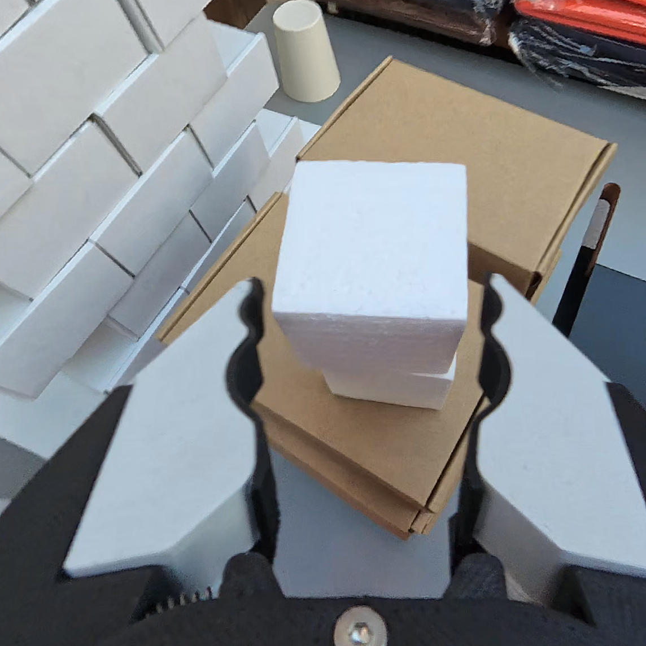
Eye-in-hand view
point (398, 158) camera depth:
25 cm
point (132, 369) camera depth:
40 cm
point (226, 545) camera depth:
7 cm
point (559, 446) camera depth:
7 cm
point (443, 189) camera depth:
12 cm
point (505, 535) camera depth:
7 cm
